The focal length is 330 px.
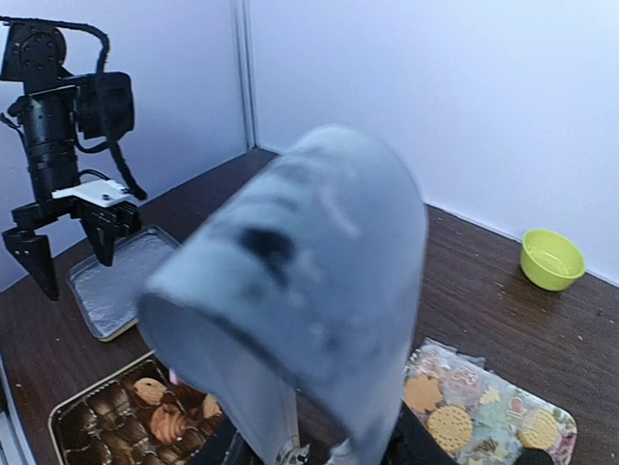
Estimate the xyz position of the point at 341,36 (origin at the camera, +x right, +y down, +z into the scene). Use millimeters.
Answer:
(53, -371, 554)

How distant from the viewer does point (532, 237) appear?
444mm

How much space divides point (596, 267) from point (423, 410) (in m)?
0.442

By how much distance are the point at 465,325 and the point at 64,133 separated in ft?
1.661

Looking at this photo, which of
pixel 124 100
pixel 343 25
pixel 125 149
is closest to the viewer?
pixel 124 100

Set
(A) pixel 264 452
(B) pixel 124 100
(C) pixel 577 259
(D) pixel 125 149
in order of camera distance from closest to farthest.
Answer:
(A) pixel 264 452, (B) pixel 124 100, (C) pixel 577 259, (D) pixel 125 149

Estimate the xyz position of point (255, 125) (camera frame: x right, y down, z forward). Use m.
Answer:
(-0.153, -0.273, 0.820)

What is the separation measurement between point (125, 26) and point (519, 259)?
0.826m

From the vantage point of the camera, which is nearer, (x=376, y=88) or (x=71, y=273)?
(x=71, y=273)

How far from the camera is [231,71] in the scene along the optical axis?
2.368 feet

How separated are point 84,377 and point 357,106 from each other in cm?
63.8

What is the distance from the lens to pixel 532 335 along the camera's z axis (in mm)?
348

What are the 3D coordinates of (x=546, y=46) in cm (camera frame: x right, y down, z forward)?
(34.4, -27.0, 34.7)

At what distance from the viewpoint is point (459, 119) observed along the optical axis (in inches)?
19.63

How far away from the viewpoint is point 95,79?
0.254 meters

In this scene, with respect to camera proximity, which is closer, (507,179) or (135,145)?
(507,179)

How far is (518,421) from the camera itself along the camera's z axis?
0.815 ft

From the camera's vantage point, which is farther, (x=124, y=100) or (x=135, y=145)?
(x=135, y=145)

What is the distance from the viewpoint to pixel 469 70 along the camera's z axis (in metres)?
0.447

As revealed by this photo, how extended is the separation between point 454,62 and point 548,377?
1.575 ft

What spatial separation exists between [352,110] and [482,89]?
263mm

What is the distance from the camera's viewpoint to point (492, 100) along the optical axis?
1.466 ft

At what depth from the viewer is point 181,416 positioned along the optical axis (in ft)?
0.811
